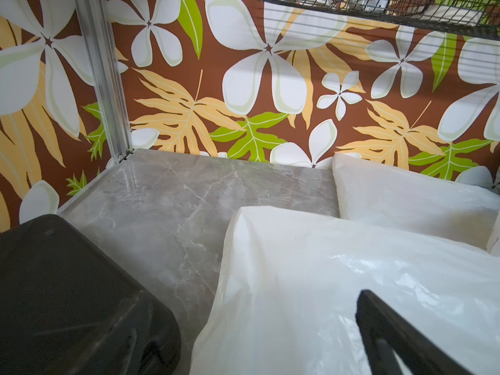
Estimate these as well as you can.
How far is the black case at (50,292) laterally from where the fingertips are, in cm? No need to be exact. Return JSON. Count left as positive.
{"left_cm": 15}

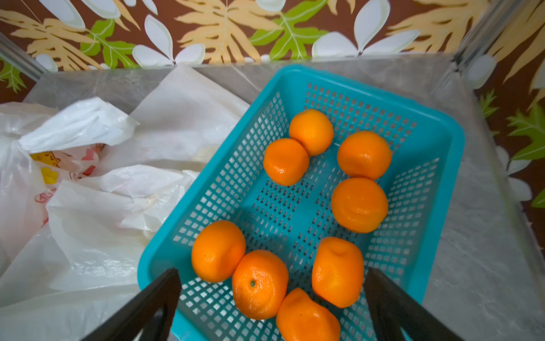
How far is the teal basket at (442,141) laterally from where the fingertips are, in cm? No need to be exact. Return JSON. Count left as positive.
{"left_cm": -20}

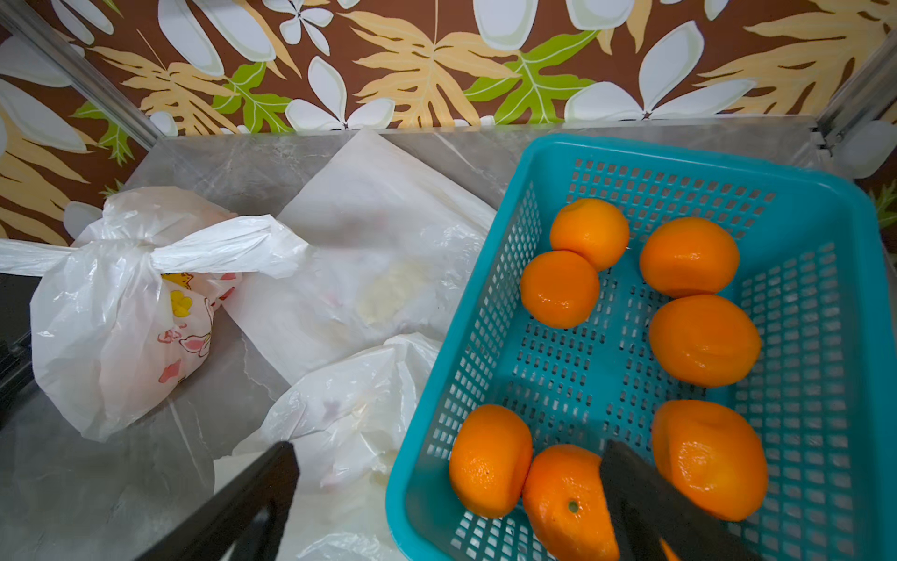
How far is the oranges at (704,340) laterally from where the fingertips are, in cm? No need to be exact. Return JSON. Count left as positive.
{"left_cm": -21}

